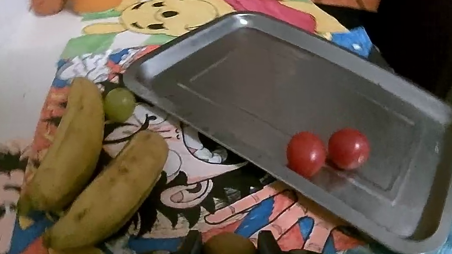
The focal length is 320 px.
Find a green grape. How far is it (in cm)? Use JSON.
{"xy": [120, 103], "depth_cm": 23.7}
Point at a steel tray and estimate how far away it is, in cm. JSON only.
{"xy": [248, 79], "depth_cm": 29.3}
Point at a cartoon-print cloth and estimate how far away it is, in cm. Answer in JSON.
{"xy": [210, 192], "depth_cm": 20.6}
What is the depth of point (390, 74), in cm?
29.6
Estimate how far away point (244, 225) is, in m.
0.189
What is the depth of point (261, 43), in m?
0.338
